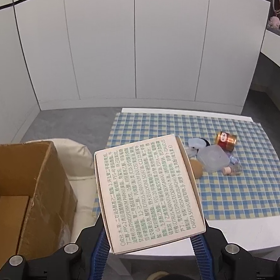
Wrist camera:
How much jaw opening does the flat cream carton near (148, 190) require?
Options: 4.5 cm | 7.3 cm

4.5 cm

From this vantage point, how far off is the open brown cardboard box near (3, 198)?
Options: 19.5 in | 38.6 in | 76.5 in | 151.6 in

19.5 in

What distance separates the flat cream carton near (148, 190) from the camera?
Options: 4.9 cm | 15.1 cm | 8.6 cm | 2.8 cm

8.6 cm

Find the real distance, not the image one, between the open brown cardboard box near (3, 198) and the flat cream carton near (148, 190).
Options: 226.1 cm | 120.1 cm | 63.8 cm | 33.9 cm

63.8 cm

